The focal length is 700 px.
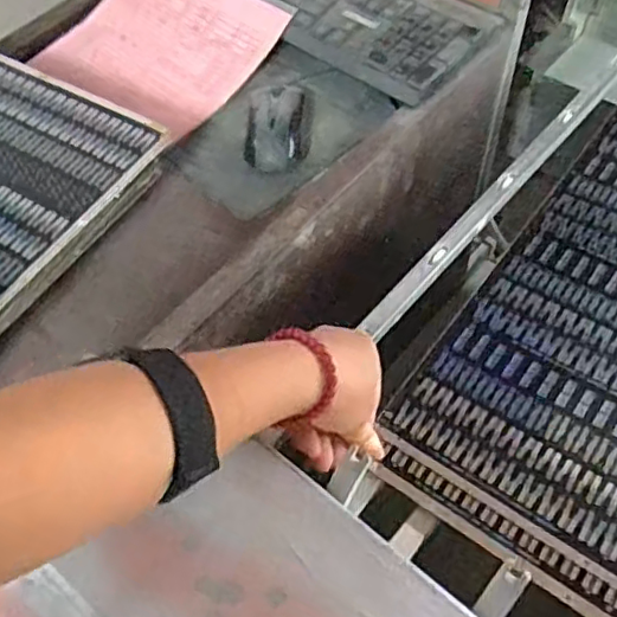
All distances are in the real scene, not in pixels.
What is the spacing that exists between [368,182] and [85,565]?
390 mm

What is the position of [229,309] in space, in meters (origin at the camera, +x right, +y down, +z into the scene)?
(-0.062, 0.001, 0.549)

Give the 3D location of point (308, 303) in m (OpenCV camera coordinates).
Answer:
(-0.001, -0.005, 0.651)

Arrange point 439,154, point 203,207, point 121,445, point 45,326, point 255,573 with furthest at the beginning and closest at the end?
1. point 439,154
2. point 203,207
3. point 45,326
4. point 255,573
5. point 121,445

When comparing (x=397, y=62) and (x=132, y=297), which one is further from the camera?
(x=397, y=62)

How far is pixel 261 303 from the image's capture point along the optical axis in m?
0.581

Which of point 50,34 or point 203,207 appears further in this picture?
point 50,34

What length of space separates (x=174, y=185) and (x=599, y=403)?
38.8 cm

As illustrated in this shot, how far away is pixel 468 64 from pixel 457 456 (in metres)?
0.386

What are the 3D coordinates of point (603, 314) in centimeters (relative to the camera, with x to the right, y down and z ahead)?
(21.2, 0.4, 52.2)

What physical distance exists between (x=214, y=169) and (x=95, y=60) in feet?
0.713

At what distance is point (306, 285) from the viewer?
62.3cm

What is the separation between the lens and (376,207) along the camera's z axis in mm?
663

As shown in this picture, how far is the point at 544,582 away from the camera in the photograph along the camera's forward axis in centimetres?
42.1

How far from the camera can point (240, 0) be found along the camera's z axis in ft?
2.412

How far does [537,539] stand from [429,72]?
0.415 m

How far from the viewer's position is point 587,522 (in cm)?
43.5

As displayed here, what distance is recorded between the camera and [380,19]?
27.23 inches

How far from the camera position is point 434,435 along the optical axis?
47.5 cm

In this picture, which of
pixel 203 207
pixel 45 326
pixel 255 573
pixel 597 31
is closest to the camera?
pixel 255 573

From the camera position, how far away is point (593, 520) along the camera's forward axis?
436mm

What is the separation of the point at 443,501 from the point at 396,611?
0.103m

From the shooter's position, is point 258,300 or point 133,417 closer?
point 133,417
